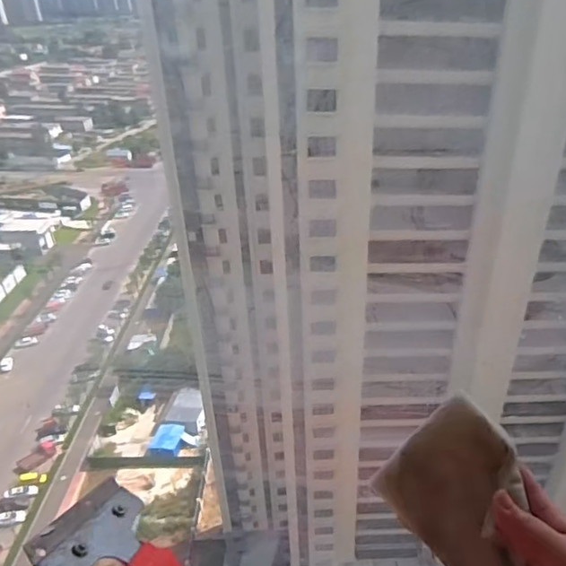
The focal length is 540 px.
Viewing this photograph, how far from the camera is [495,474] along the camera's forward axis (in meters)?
0.34

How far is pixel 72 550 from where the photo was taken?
11.00 inches

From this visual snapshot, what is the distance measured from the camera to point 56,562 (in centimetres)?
26.8

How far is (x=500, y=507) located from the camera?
32.0 cm

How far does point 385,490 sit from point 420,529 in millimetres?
37

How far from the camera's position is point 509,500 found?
1.055ft

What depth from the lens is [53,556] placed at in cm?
27.0

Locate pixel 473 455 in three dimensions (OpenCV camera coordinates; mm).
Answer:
(132, 124, 352)

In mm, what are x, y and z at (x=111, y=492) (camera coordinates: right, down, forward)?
(-107, 138, 341)

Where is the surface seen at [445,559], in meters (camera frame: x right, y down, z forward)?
(0.114, 0.199, 0.348)

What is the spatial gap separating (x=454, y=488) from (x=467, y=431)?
4.2 centimetres

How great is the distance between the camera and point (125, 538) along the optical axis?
1.027 feet

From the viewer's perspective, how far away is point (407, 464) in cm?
37.1

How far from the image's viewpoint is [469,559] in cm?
34.1
